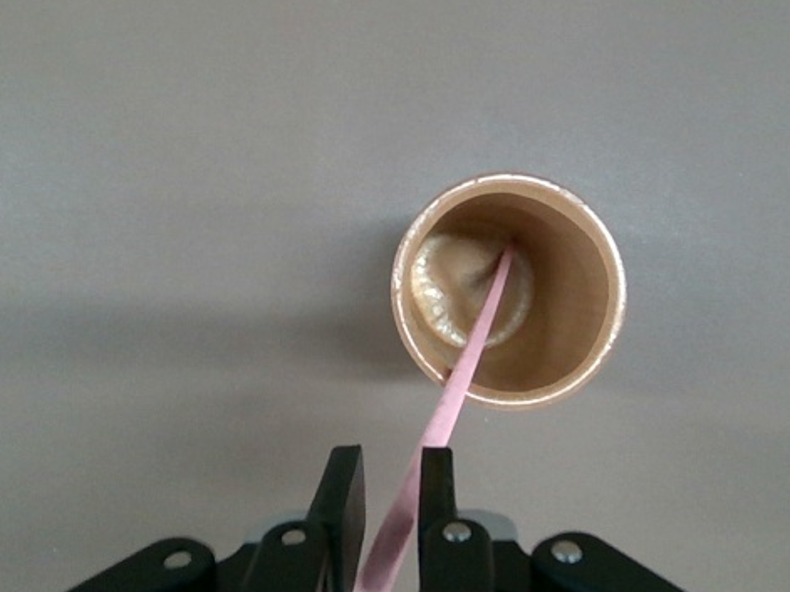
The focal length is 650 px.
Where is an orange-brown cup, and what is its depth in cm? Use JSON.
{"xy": [559, 316], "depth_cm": 27.5}
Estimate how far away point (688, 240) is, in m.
0.345
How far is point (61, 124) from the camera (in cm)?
33.8
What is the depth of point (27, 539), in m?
0.327
